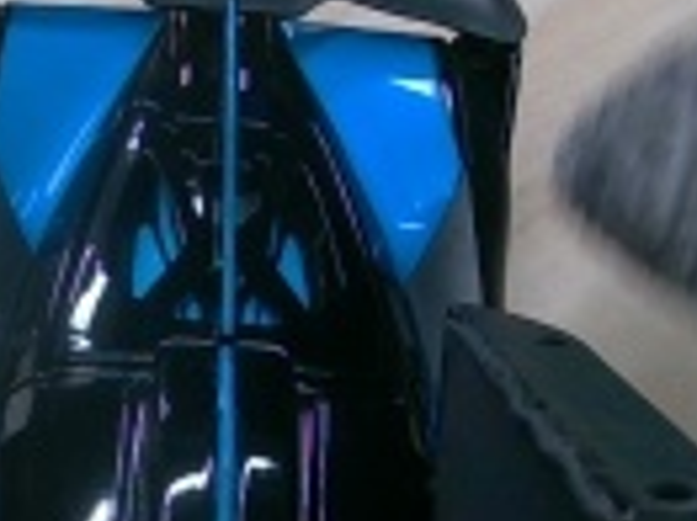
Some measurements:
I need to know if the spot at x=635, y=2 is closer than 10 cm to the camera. nope
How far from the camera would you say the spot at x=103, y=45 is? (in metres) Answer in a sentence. The distance between the lens and the spot at x=103, y=45 is 0.120 m.
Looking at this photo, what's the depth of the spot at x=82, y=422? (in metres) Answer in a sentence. In this image, the depth of the spot at x=82, y=422 is roughly 0.087 m.
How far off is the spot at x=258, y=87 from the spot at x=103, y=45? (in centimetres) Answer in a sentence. The segment joining the spot at x=103, y=45 and the spot at x=258, y=87 has a length of 1.8 cm.
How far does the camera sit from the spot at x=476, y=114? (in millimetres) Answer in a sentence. In camera coordinates, the spot at x=476, y=114 has a depth of 125 mm.
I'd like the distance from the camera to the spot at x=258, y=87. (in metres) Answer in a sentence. From the lens, the spot at x=258, y=87 is about 0.116 m away.
